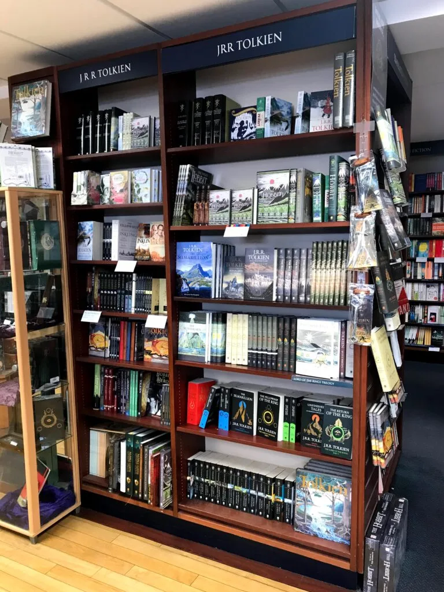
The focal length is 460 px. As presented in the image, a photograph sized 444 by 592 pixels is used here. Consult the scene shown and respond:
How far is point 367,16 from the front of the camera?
1862 mm

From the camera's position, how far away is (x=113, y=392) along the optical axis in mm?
2824

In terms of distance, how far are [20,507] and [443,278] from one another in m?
5.49

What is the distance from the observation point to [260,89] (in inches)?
96.7

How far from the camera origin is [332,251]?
2.11 m

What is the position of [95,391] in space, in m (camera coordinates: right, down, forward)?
(-0.79, 0.60, 2.88)

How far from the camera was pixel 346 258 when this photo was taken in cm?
208

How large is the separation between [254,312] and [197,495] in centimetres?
110

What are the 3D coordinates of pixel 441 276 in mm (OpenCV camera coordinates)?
(2891, -262, 6039)

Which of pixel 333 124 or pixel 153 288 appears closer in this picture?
pixel 333 124

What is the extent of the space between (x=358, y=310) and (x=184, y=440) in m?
1.27

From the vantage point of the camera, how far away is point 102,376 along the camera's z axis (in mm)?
2855

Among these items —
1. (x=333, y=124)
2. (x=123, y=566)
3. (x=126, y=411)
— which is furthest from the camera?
(x=126, y=411)

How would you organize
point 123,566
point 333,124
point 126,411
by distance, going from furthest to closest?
point 126,411 > point 123,566 > point 333,124

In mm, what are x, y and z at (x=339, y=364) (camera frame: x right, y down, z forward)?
(541, 317, 2125)

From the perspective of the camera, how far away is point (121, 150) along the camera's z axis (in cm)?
258

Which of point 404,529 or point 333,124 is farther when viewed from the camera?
point 404,529

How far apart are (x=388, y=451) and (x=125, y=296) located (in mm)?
1630

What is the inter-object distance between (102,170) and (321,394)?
1.91 metres

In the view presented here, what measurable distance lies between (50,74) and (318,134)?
1612 millimetres

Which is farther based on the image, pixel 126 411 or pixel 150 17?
pixel 126 411

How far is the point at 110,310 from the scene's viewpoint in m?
2.72

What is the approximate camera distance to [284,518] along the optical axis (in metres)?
2.38
